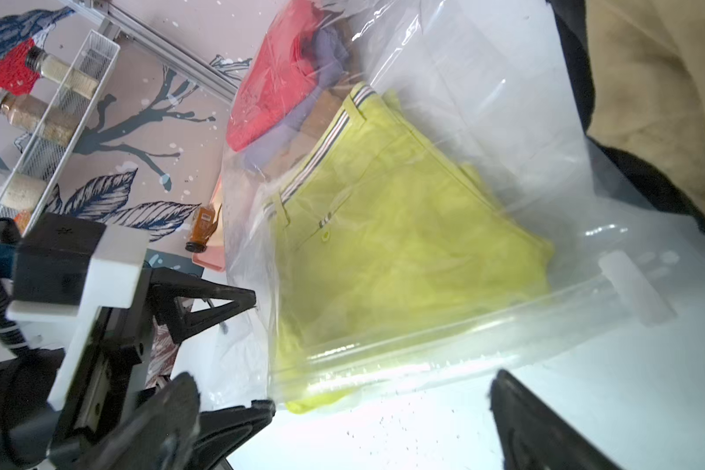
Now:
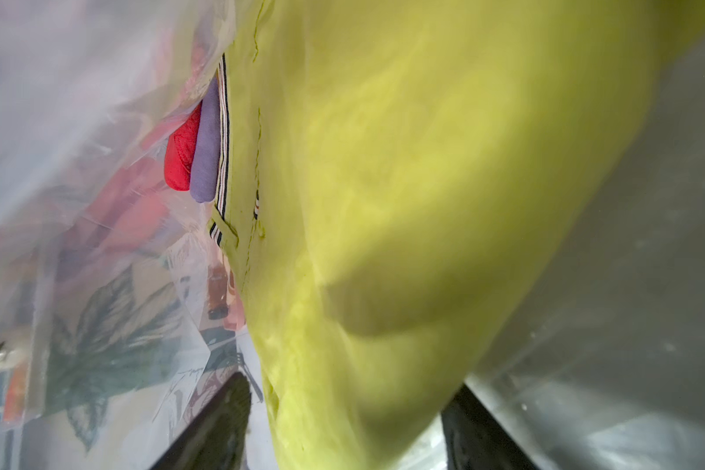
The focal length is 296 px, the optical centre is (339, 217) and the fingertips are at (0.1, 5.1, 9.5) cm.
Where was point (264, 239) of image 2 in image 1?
[326, 244]
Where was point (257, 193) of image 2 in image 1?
[330, 215]
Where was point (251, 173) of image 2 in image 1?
[329, 200]
